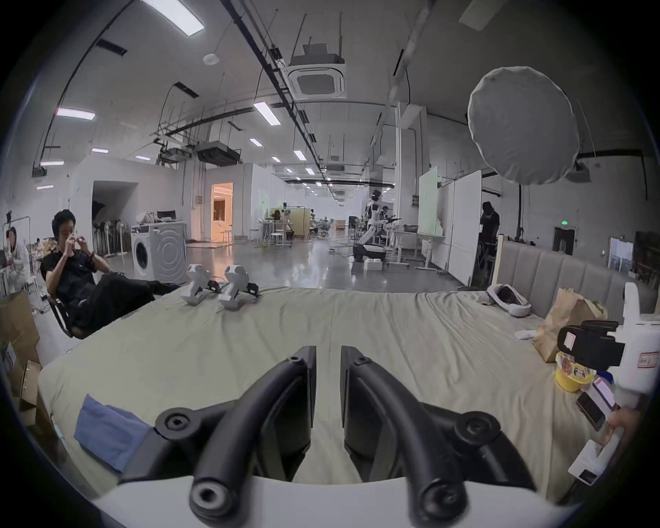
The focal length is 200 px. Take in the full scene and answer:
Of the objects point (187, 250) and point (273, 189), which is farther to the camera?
point (273, 189)

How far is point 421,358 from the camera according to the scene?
0.483 meters

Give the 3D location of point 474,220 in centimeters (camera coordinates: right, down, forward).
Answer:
(208.6, -64.8, 227.0)

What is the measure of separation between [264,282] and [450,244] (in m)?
3.250

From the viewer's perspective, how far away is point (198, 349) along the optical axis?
45.2 centimetres

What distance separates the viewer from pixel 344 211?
6947 mm

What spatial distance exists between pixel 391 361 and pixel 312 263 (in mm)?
3509

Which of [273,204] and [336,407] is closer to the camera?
[336,407]

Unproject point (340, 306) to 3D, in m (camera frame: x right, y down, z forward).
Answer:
(0.046, 0.178, 0.837)

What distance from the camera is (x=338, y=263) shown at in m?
4.059

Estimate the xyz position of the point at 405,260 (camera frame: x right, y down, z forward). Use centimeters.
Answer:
(176.5, -11.1, 435.8)

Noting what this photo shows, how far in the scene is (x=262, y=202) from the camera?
6803 millimetres

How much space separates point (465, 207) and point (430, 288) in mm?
1438

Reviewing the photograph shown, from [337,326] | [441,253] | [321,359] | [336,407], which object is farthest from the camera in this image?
[441,253]

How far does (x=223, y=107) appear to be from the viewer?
3.604 meters

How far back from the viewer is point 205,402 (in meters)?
0.286

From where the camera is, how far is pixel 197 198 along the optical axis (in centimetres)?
574.3

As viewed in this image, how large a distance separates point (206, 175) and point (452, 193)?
7841mm

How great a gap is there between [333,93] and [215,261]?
4176 millimetres

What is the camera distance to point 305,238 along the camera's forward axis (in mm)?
6881

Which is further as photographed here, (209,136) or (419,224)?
(209,136)

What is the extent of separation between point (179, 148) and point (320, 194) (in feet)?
17.882

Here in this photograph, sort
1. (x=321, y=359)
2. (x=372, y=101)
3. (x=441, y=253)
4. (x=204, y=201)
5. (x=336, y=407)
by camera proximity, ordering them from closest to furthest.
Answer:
(x=336, y=407) → (x=321, y=359) → (x=441, y=253) → (x=372, y=101) → (x=204, y=201)
